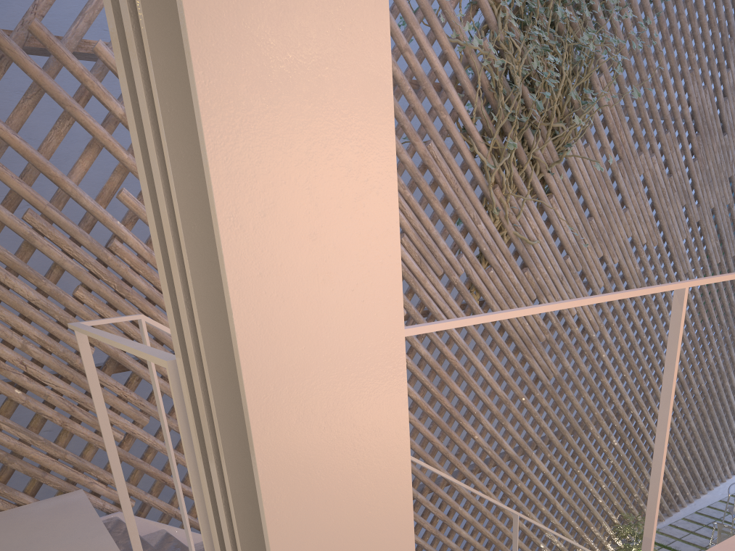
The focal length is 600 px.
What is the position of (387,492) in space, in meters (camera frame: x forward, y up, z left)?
(0.51, -0.19, -0.02)

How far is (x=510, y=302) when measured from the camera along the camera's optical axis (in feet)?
9.14

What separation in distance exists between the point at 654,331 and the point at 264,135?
3.64 meters

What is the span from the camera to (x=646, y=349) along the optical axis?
362 cm

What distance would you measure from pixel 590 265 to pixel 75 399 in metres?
2.47

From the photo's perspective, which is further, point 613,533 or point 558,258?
point 613,533

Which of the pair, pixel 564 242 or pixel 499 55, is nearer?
pixel 499 55

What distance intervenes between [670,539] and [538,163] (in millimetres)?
2610

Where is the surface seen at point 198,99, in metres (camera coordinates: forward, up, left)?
(0.44, 0.10, 0.10)

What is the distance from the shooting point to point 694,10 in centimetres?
358

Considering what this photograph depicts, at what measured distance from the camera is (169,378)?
583 millimetres

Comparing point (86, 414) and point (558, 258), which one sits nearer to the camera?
point (86, 414)

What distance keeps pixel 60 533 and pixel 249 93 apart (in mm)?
1269

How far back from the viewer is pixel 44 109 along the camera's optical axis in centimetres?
315

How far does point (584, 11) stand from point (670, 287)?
2.29m

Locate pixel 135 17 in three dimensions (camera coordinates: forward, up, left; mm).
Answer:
(517, 166, 162)

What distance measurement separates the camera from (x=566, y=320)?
3.09 meters

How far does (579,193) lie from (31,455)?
2627 mm

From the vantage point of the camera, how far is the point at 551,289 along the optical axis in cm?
298

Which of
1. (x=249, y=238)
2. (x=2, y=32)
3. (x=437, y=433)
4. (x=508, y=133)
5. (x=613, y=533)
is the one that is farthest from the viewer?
(x=437, y=433)

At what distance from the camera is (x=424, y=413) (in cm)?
255

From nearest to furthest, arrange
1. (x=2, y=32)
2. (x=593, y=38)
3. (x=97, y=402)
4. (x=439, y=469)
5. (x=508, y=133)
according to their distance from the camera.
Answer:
(x=97, y=402) < (x=2, y=32) < (x=439, y=469) < (x=508, y=133) < (x=593, y=38)

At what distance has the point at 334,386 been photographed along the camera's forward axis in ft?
1.59
